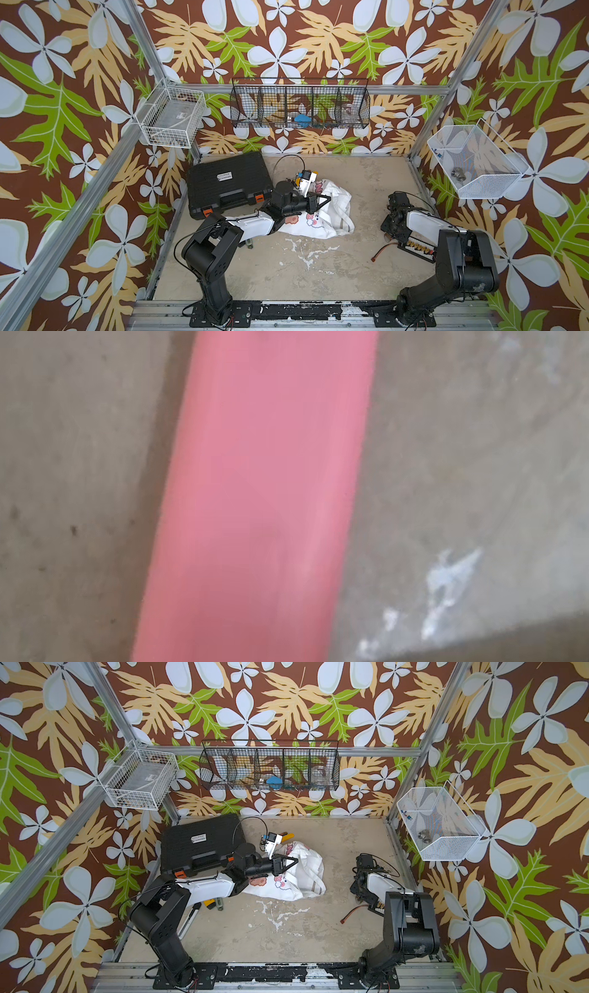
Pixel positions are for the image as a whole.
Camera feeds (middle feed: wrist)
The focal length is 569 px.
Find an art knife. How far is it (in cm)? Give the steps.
Pixel: (270, 443)
Endpoints: (153, 559), (341, 585)
Size in pixels = sqrt((341 - 153)^2 + (585 - 559)^2) = 190 px
Actual size ≈ 2.8 cm
Depth = focal length * actual size / size in pixels = 569 * 2.8 / 190 = 8.4 cm
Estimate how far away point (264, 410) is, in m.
0.080
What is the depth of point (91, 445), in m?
0.091
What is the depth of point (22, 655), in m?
0.094
